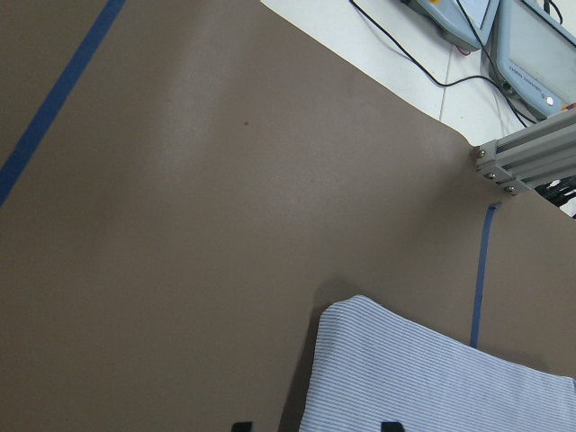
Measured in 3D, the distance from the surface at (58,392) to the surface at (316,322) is 174mm.
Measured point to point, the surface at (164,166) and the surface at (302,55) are 171mm apart.
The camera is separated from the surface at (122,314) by 257mm.
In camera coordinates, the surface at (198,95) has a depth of 316mm.
